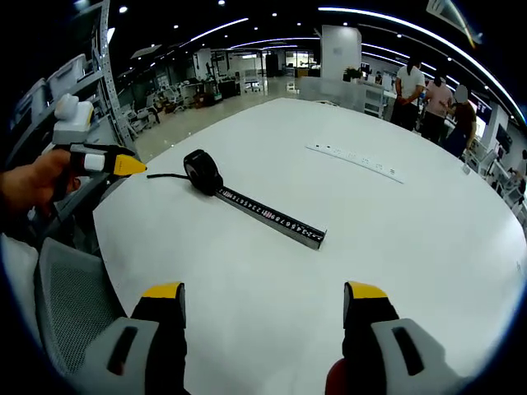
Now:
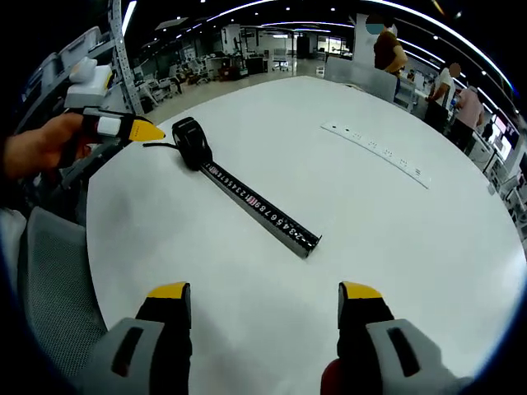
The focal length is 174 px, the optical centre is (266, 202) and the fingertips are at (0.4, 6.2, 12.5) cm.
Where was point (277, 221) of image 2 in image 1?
[291, 226]
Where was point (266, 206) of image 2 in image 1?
[280, 217]
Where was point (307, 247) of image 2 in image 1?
[318, 240]
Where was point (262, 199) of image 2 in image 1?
[275, 212]
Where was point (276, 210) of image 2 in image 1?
[288, 218]
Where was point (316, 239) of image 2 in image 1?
[323, 234]
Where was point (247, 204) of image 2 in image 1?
[265, 218]
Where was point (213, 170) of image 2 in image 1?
[227, 194]
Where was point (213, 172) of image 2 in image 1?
[228, 195]
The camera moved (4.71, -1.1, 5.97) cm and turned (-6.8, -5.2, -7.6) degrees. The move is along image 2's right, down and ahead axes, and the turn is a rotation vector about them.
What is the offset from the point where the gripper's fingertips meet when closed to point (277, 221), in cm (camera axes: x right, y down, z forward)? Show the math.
Match in image 1: (291, 226)
Lens distortion: small
With the camera's turn undone = (291, 226) rotated by (6.8, 5.2, 7.6) degrees = (305, 210)
Shift in x = 305 - 277 = 28 px
Pixels from centre = 305 - 266 = 39 px
Depth = (focal length * move right - pixels from centre * move ahead) / shift = (174 * 4.71 - 39 * 5.97) / 28 = (819.54 - 232.83) / 28 = 586.71 / 28 = 21.0 cm
Right of the camera = (x - centre x) * depth / focal length = (277 - 266) * 21.0 / 174 = 1.3 cm
Down from the camera = (y - centre y) * depth / focal length = (221 - 202) * 21.0 / 174 = 2.3 cm
Offset = (right, down, depth) - fingertips = (1.3, 2.3, 21.0) - (0.4, 6.2, 12.5) = (0.9, -3.9, 8.5) cm
Between the fingers? no
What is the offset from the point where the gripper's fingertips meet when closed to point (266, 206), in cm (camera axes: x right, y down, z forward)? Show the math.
Match in image 1: (280, 217)
Lens distortion: small
With the camera's turn undone = (280, 217) rotated by (6.8, 5.2, 7.6) degrees = (295, 199)
Shift in x = 295 - 266 = 29 px
Pixels from centre = 295 - 266 = 29 px
Depth = (focal length * move right - pixels from centre * move ahead) / shift = (174 * 4.71 - 29 * 5.97) / 29 = (819.54 - 173.13) / 29 = 646.41 / 29 = 22.3 cm
Right of the camera = (x - centre x) * depth / focal length = (266 - 266) * 22.3 / 174 = 0.0 cm
Down from the camera = (y - centre y) * depth / focal length = (206 - 202) * 22.3 / 174 = 0.5 cm
Offset = (right, down, depth) - fingertips = (0.0, 0.5, 22.3) - (0.4, 6.2, 12.5) = (-0.4, -5.7, 9.8) cm
Between the fingers? no
